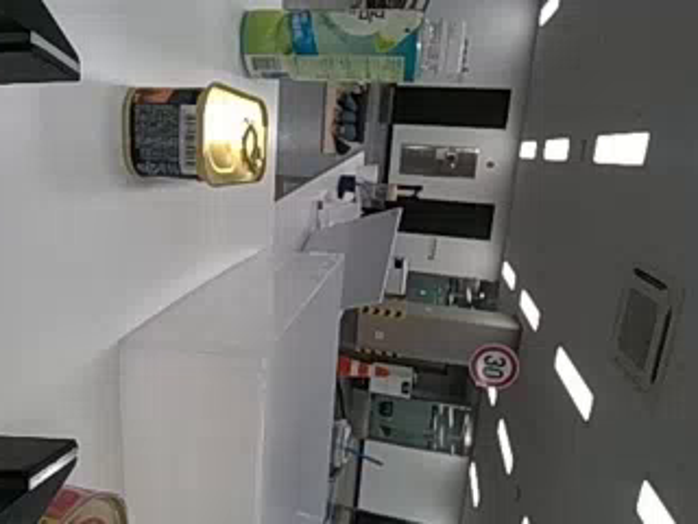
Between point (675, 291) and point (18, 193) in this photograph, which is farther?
point (675, 291)

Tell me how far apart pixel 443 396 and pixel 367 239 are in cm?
1088.4

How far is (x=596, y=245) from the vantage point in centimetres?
512.8

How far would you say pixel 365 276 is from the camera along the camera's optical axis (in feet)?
3.016

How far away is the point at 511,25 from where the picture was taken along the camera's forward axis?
968.1cm

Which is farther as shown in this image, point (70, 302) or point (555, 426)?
point (555, 426)

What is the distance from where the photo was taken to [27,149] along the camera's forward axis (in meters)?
0.187

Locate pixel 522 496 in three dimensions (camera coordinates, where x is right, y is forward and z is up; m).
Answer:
(2.320, 6.547, -3.169)

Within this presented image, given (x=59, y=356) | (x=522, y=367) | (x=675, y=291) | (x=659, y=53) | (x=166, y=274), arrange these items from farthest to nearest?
(x=522, y=367)
(x=659, y=53)
(x=675, y=291)
(x=166, y=274)
(x=59, y=356)

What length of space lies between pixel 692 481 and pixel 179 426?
374.5cm

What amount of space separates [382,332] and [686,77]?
5.666 meters

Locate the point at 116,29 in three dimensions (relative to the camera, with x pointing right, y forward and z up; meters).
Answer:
(-0.122, 0.236, 0.122)

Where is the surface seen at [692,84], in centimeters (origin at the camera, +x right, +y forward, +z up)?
(250.4, 364.5, 130.7)

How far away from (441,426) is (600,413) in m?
7.193

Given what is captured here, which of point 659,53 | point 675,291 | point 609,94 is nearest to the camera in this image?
point 675,291

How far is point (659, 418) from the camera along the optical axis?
3.492 meters

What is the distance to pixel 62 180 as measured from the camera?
0.209m

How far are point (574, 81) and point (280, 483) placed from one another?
7466 millimetres

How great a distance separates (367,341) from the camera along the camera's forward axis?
8.388m

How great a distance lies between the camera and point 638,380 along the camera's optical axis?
3.837 metres

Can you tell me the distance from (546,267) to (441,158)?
4.435 metres

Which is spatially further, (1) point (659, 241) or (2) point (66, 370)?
(1) point (659, 241)

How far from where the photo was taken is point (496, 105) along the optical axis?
10184 mm
